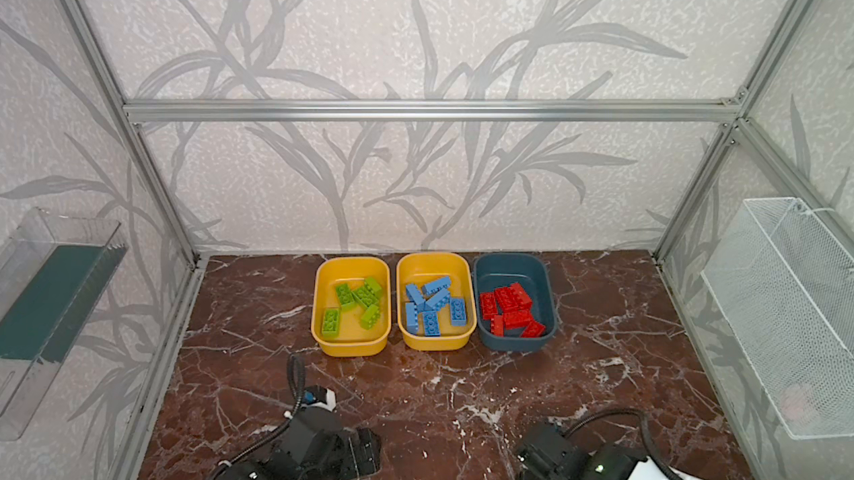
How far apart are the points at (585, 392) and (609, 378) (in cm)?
6.5
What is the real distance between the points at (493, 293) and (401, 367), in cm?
27.4
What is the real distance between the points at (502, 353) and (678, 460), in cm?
37.4
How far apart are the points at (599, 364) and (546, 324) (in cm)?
13.5
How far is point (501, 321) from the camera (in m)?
1.071
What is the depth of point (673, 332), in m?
1.084
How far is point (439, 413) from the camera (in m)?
0.962
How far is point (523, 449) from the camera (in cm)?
67.3
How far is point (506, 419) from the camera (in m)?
0.957
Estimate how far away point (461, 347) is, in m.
1.052
